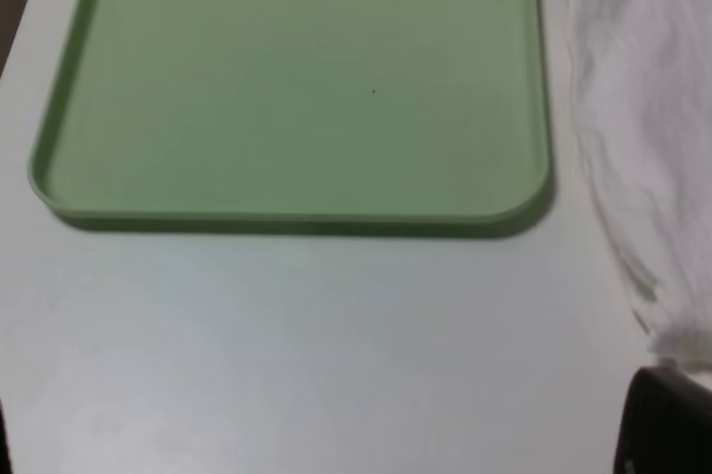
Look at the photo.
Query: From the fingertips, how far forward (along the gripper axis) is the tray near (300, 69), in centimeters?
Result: Around 34.1 cm.
